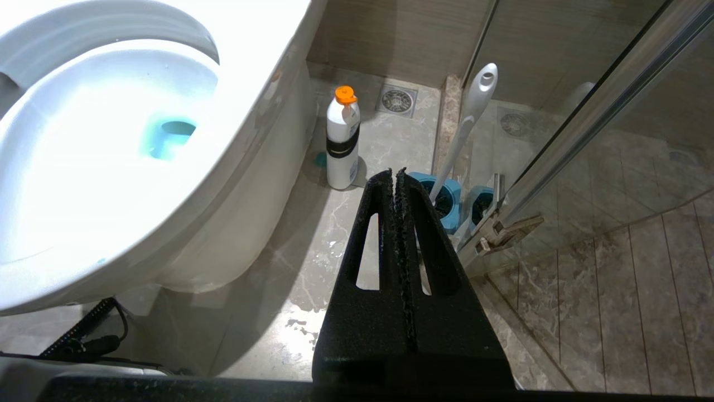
Operator: Determine the distance from the spot at [350, 124] to the spot at [336, 218].
[a] 39.8 cm [b] 21.9 cm
Robot: [b]
Operator: What's the depth of the orange cap near [345, 95] in this frame?
[a] 57.2 cm [b] 39.8 cm [c] 82.2 cm
Robot: [a]
Operator: How far does the camera sit from the spot at [58, 84]?
[a] 49.1 cm [b] 24.4 cm
Robot: [a]
